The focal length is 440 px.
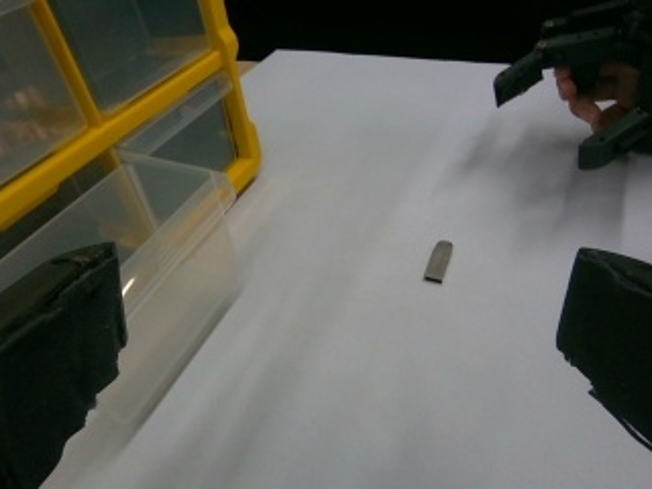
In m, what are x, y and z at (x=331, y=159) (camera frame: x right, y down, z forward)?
(0.004, -0.081, 0.424)

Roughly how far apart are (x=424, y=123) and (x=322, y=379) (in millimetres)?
303

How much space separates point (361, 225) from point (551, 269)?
0.135m

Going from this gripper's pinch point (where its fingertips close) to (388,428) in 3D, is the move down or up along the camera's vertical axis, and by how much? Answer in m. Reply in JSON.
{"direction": "down", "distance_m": 0.089}

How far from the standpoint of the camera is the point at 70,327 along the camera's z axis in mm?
69

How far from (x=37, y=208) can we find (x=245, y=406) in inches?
6.28

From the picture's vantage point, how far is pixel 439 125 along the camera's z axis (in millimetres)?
453

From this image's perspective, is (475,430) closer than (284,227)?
Yes

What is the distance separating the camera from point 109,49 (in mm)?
252

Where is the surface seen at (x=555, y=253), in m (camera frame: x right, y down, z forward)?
(0.157, 0.006, 0.314)

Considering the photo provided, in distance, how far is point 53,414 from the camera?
0.214ft

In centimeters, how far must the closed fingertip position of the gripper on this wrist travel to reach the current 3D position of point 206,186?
13.5

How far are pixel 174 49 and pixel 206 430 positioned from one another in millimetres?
245

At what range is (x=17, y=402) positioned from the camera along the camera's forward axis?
0.058 metres

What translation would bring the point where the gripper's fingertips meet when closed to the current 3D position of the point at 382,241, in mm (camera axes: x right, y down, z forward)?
(39, -10, 223)

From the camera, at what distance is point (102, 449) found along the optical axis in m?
0.235

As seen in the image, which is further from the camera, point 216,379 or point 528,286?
point 528,286

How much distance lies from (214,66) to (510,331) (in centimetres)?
27.3

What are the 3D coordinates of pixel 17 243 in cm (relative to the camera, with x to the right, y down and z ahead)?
(-16.7, -0.1, 22.9)

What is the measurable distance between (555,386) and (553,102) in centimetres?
33.0

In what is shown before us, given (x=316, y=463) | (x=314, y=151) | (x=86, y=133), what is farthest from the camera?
(x=314, y=151)

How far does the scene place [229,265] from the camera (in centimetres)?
27.9

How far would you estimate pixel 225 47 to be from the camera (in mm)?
326

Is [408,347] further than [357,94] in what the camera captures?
No

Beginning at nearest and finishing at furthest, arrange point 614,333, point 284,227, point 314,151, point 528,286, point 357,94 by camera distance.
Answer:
point 614,333
point 528,286
point 284,227
point 314,151
point 357,94

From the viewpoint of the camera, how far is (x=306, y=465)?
0.729 ft

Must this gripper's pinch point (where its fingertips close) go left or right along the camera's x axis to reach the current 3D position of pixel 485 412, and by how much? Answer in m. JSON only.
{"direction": "right", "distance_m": 0.081}
